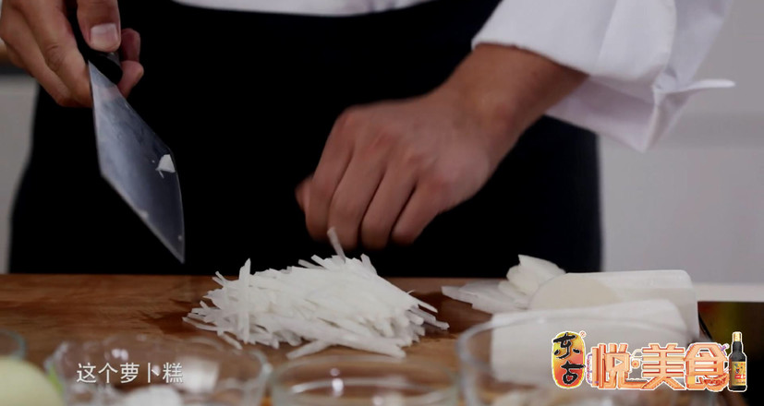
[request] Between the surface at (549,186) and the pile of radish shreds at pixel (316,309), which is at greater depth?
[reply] surface at (549,186)
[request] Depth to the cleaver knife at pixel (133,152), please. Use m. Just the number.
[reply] 1.037
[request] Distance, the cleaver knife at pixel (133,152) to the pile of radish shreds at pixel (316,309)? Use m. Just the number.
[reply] 0.187
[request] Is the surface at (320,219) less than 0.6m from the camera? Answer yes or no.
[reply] no
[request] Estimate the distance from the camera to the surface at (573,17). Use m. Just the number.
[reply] 1.171
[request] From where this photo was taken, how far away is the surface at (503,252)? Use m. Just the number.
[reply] 1.330
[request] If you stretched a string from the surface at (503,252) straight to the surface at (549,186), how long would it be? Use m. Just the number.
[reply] 0.080
